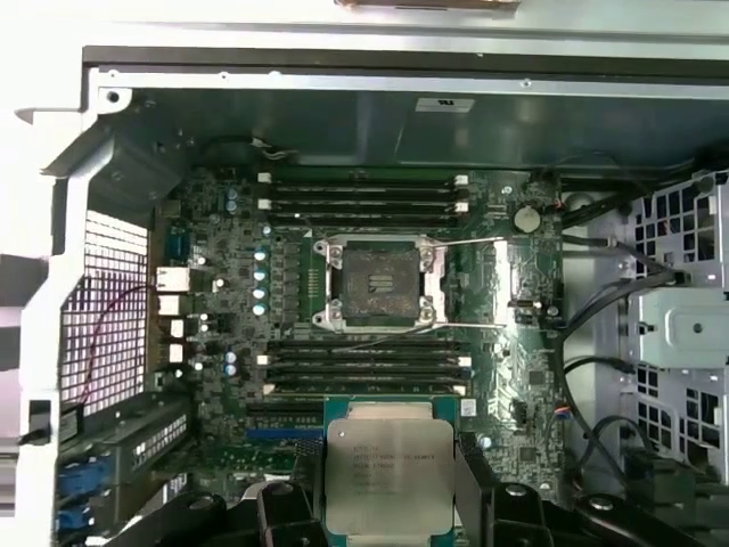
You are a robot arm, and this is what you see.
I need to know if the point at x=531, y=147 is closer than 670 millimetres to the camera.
Yes.
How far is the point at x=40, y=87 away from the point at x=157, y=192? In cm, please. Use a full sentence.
As the crow flies, the point at x=40, y=87 to the point at x=157, y=192 is 9.2 centimetres.
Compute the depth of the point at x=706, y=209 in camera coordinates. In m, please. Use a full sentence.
The distance between the lens and the point at x=706, y=209 is 0.290 metres.
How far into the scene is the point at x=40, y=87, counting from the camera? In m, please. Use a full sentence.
The camera sees the point at x=40, y=87 at a depth of 0.200 metres.
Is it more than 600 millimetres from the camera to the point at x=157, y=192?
No.
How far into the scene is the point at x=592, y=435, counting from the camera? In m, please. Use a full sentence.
The point at x=592, y=435 is at a depth of 0.333 metres.
